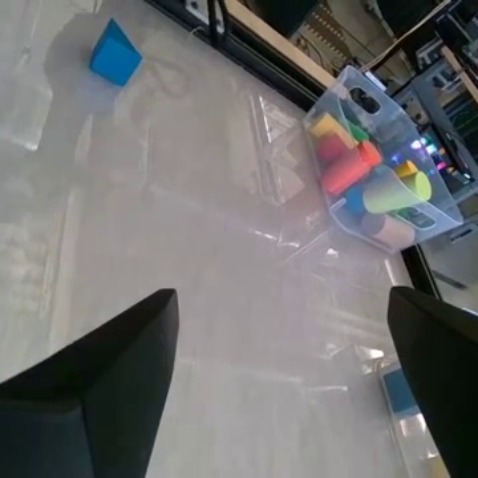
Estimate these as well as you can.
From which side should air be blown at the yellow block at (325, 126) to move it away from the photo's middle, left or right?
Left
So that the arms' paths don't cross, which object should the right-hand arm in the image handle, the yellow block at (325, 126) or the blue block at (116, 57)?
The yellow block
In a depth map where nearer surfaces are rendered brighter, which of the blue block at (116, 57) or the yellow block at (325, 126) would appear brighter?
The blue block
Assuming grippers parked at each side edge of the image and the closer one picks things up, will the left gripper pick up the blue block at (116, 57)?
Yes
